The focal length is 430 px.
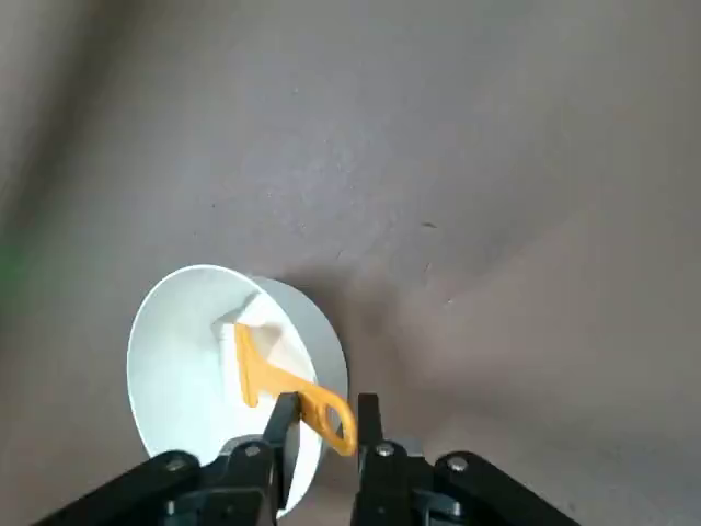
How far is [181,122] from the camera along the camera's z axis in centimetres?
25.2

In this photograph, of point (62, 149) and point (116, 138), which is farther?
point (62, 149)

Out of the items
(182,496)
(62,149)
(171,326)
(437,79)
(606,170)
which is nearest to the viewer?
(182,496)

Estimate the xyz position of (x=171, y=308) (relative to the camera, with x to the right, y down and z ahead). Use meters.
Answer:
(-0.092, 0.022, 0.214)

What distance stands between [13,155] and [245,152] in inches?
9.56

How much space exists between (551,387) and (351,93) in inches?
6.14

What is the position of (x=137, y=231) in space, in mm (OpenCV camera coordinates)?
(-141, -22, 277)

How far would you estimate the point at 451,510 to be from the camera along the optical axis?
0.318ft

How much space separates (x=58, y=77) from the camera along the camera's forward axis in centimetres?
30.6

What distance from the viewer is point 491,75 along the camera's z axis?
171 millimetres

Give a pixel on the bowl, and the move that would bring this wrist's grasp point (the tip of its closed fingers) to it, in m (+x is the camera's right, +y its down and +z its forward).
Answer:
(209, 363), offset (-0.071, 0.000, 0.080)

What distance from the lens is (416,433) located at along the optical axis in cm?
19.6

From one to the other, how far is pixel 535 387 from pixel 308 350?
9.3 cm

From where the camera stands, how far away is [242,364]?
0.211 m

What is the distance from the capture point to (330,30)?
20.3 centimetres

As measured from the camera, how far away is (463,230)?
180mm

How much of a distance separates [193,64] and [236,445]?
0.727 ft

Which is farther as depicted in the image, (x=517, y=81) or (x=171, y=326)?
(x=171, y=326)

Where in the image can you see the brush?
(287, 386)
